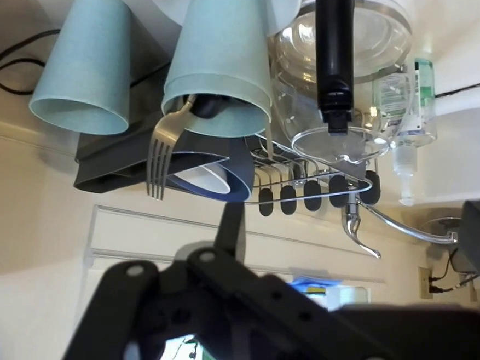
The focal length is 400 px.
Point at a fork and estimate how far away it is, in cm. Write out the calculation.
Location: (170, 135)
Edges: (147, 191), (179, 109)
Size in the image = √((179 − 147)² + (191 − 109)²) = 88 px
Physical size ≈ 7.3 cm
Depth = focal length × physical size / size in the image = 400 × 7.3 / 88 = 33.2 cm
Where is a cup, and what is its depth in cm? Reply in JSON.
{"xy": [220, 31], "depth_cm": 30.9}
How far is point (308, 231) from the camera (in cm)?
105.9
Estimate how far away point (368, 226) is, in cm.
128.3
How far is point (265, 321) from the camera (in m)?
0.085
